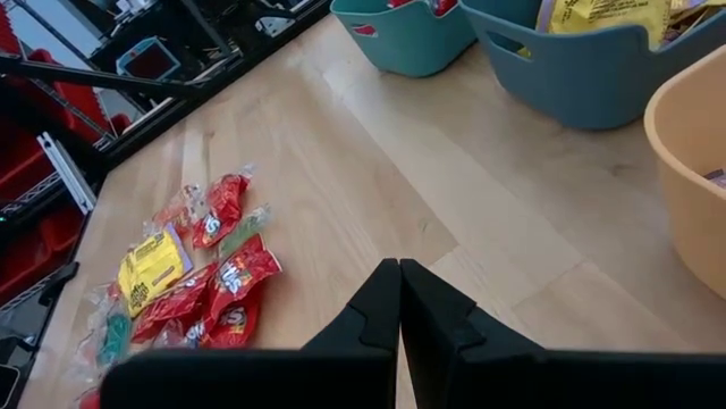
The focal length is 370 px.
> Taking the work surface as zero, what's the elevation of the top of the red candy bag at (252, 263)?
20 mm
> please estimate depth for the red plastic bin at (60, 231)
1649 mm
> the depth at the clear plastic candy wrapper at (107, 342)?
318 mm
